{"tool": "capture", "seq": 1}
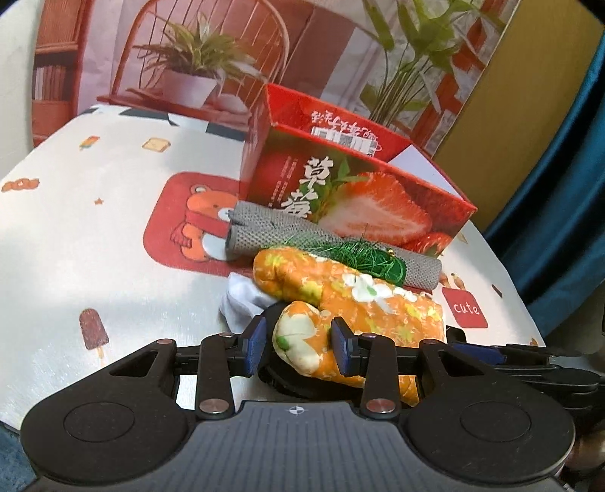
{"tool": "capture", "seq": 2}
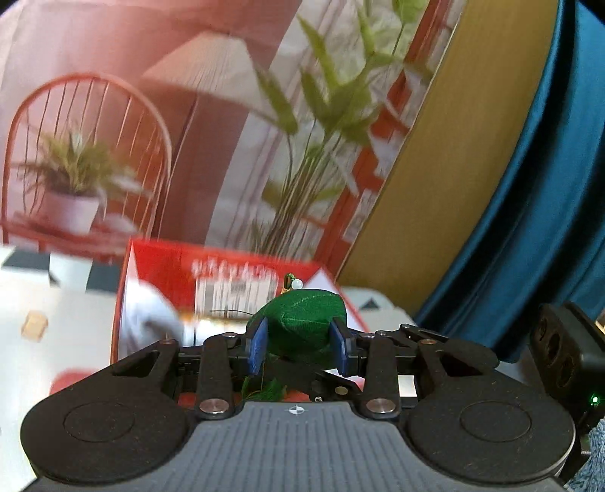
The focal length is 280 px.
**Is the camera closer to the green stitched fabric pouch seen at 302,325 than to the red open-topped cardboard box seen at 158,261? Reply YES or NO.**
YES.

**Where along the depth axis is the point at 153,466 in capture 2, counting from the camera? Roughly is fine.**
0.04 m.

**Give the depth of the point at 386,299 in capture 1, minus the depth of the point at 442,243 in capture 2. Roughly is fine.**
-0.53 m.

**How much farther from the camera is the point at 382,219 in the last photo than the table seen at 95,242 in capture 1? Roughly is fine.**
0.52 m.

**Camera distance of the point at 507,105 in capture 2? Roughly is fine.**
0.54 m.

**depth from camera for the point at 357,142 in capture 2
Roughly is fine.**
0.62 m.

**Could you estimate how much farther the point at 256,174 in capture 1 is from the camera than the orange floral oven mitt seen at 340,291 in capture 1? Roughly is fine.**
0.08 m.

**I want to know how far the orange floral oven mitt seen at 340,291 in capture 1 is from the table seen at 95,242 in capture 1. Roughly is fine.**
0.24 m.

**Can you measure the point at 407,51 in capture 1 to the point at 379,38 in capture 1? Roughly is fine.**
0.08 m.

